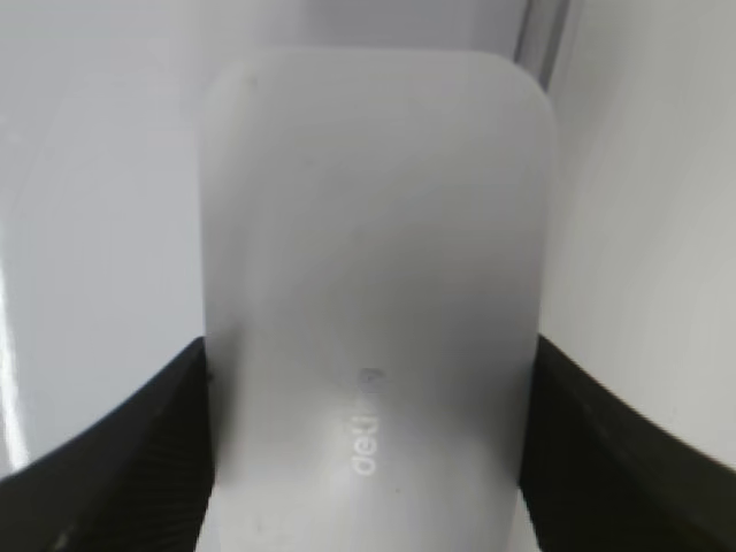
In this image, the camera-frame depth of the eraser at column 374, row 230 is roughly 10 centimeters.
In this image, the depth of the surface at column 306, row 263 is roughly 10 centimeters.
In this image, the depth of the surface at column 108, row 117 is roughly 20 centimeters.
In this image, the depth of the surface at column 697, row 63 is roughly 20 centimeters.
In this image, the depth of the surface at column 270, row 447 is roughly 11 centimeters.
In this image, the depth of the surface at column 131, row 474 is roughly 7 centimeters.
